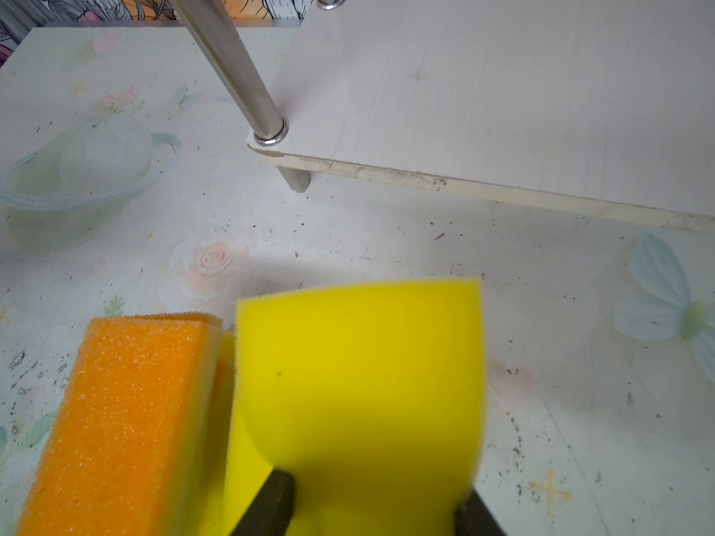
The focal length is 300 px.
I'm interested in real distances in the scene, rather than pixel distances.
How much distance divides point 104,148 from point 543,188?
1.637ft

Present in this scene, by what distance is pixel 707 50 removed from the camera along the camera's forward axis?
0.697 ft

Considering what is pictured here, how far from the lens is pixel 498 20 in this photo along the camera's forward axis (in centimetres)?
25.9

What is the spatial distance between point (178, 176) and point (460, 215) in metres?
0.317

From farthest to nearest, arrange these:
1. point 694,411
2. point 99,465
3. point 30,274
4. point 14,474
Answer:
point 30,274 → point 14,474 → point 694,411 → point 99,465

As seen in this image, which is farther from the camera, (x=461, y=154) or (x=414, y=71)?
(x=414, y=71)

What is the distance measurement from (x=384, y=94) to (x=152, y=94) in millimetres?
353

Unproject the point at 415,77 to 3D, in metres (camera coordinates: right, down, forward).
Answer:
(0.049, -0.147, 0.253)

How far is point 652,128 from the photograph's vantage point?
19.9 centimetres

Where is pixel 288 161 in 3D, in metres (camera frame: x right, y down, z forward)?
(-0.057, -0.082, 0.257)

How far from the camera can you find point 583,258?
0.789 feet

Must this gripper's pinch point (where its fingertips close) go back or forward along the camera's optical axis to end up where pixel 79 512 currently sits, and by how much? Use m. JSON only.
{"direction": "forward", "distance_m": 0.044}

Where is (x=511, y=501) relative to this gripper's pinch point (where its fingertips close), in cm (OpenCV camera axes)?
(10.0, 9.3, 10.0)

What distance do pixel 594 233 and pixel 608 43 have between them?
0.442 feet

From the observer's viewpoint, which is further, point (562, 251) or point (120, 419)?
point (562, 251)

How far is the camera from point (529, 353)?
0.733 feet

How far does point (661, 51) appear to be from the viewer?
219 mm

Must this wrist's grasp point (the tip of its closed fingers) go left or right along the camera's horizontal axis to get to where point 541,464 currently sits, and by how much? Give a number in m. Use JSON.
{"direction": "right", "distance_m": 0.123}

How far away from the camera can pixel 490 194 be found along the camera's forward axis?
21.3cm

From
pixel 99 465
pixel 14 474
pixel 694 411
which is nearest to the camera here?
pixel 99 465

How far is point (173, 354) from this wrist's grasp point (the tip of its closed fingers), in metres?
0.117

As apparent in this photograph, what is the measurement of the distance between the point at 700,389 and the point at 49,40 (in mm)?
916

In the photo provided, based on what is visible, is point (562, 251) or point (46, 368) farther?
point (46, 368)

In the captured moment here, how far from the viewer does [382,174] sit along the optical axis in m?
0.233

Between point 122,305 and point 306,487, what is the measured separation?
1.062ft

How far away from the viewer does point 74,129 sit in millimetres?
426

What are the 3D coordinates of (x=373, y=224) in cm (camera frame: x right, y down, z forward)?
(1.5, -3.8, 28.8)
